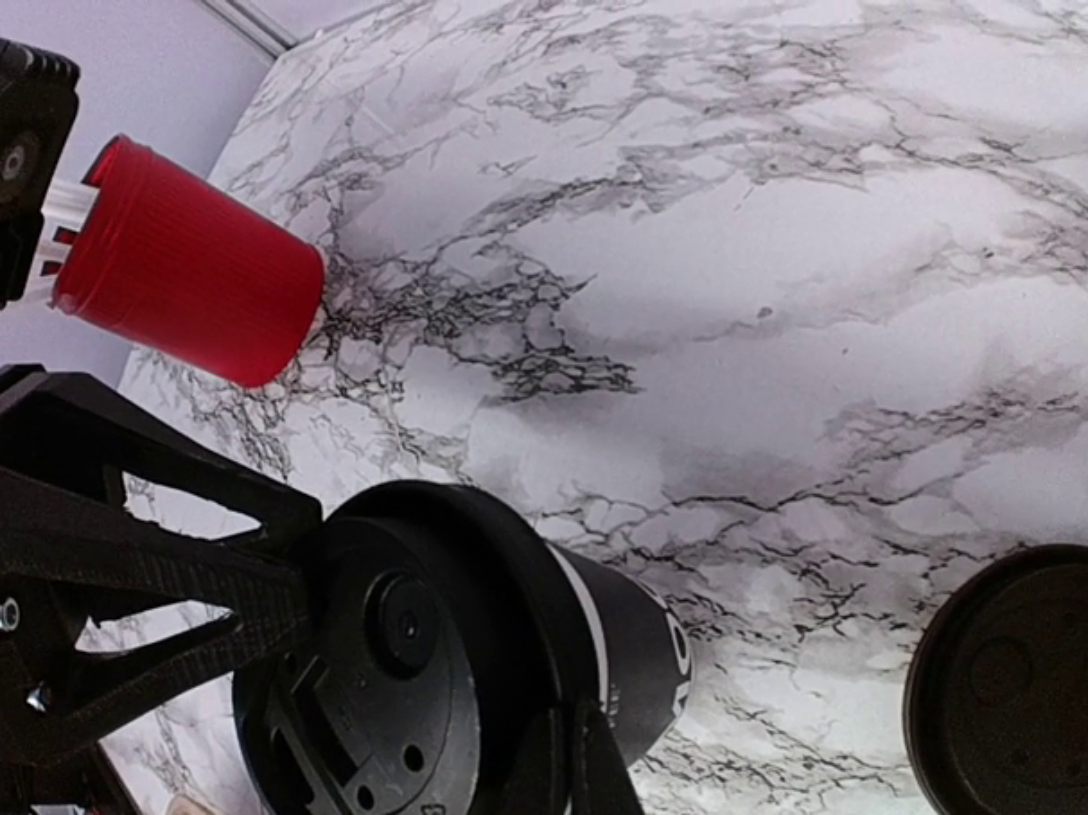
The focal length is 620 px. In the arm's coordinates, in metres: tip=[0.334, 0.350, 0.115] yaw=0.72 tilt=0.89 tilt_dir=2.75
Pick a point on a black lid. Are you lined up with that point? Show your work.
Black lid: at (1027, 692)
Where the gripper would land if it went straight down: (659, 705)
Offset right in the image ~ 0.091 m
Offset up in the image ~ -0.010 m, ignoring height (the point only appears above the landing spot because of the viewpoint)
Image right, in the arm's axes = (cos(yaw), sin(yaw)) = (cos(0.72), sin(0.72)) = (0.752, 0.659)
Image up, in the arm's axes = (-sin(yaw), cos(yaw)) = (-0.659, 0.752)
Move = offset right * image right + offset up * image up = 0.091 * (0.752, 0.659) + (-0.010) * (-0.659, 0.752) = (0.075, 0.052) m
Target = tip + move = (0.334, 0.350) + (0.075, 0.052) = (0.409, 0.402) m
Length of the move = sqrt(0.075**2 + 0.052**2) = 0.091 m
Lined up (within 0.02 m)? 0.091 >= 0.02, so no
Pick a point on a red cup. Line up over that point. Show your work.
Red cup: at (173, 268)
Where the gripper would land if it went straight down: (659, 705)
Offset right in the image ~ -0.241 m
Offset up in the image ~ 0.186 m
Image right, in the arm's axes = (cos(yaw), sin(yaw)) = (cos(0.72), sin(0.72)) = (0.752, 0.659)
Image up, in the arm's axes = (-sin(yaw), cos(yaw)) = (-0.659, 0.752)
Move = offset right * image right + offset up * image up = -0.241 * (0.752, 0.659) + 0.186 * (-0.659, 0.752) = (-0.304, -0.019) m
Target = tip + move = (0.334, 0.350) + (-0.304, -0.019) = (0.030, 0.331) m
Length of the move = sqrt((-0.304)**2 + (-0.019)**2) = 0.305 m
Lined up to begin with (within 0.02 m)? 0.305 >= 0.02, so no
